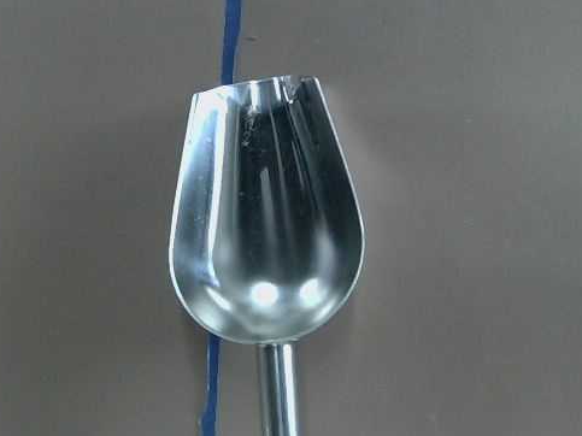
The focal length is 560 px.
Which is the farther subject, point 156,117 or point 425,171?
point 156,117

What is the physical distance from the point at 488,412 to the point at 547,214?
0.109m

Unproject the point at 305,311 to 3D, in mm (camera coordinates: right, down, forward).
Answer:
(8, 49, 294)

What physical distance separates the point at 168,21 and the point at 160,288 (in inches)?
6.34

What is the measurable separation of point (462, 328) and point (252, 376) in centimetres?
11.8

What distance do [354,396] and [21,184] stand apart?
0.238 meters

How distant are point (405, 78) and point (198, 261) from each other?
15.3 cm

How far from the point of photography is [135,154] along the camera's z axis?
13.18 inches

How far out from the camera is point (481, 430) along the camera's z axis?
29.4 centimetres

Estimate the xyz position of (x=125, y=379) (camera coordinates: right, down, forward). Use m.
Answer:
(-0.097, 0.095, 0.328)

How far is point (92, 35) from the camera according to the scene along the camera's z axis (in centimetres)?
34.4

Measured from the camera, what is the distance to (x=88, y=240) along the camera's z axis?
337 millimetres

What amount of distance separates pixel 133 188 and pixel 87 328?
3.45 inches

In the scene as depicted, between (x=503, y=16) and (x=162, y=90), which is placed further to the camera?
(x=162, y=90)

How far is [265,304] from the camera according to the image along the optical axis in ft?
0.970

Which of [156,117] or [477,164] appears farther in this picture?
[156,117]

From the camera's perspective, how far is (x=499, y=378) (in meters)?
0.294

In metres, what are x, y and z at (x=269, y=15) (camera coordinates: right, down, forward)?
(-0.013, -0.119, 0.326)

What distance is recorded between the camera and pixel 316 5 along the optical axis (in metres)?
0.321

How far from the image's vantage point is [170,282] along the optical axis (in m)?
0.327

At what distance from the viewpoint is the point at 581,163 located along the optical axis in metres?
0.293
